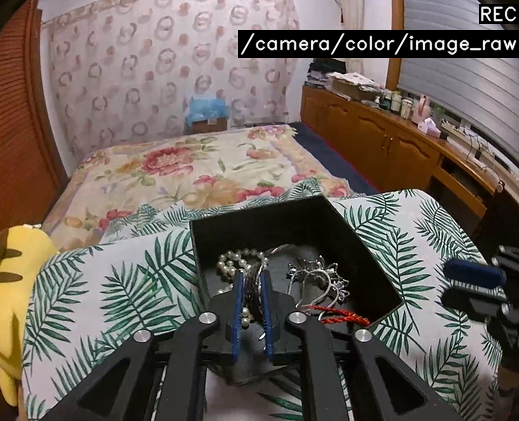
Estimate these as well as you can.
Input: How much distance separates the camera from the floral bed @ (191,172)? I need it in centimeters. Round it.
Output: 87
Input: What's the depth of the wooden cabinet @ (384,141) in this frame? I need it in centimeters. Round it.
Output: 122
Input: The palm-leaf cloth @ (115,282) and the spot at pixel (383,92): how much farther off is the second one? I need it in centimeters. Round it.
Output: 116
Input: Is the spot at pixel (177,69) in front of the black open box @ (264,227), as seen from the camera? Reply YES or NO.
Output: NO.
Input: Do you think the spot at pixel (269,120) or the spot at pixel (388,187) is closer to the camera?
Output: spot at pixel (388,187)
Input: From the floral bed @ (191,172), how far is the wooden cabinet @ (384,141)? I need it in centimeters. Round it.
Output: 124
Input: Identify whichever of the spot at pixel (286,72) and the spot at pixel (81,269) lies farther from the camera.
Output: spot at pixel (286,72)
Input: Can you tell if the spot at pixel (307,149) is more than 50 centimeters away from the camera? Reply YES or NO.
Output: YES.
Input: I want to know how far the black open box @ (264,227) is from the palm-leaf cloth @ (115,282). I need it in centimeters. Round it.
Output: 16
